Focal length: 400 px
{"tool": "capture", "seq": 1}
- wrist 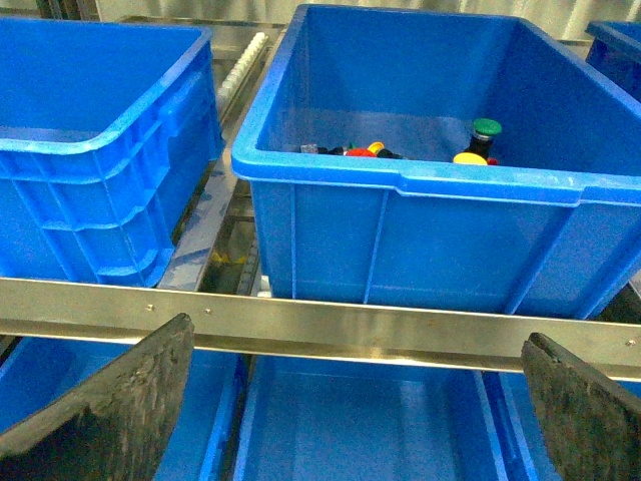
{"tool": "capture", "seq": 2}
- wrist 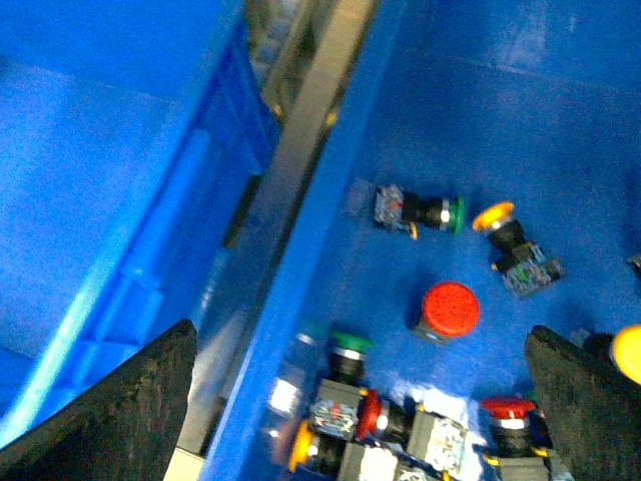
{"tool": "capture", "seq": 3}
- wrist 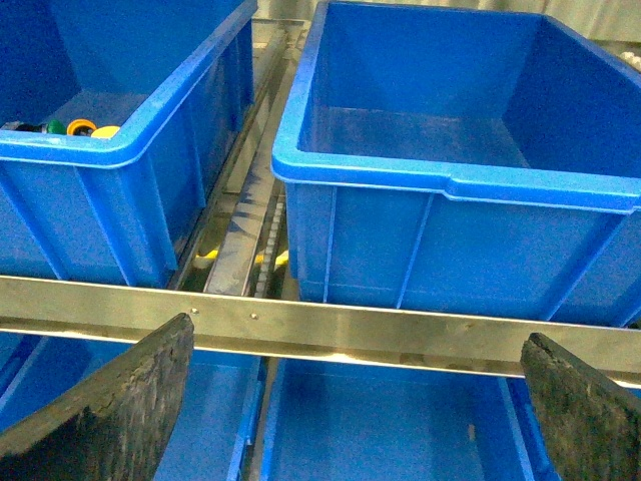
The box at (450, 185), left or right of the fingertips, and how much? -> 2.9 in right
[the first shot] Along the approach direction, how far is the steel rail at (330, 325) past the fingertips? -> 7.6 in
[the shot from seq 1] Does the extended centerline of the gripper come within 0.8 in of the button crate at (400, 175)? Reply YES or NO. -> NO
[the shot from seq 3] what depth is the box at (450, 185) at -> 9.9 in
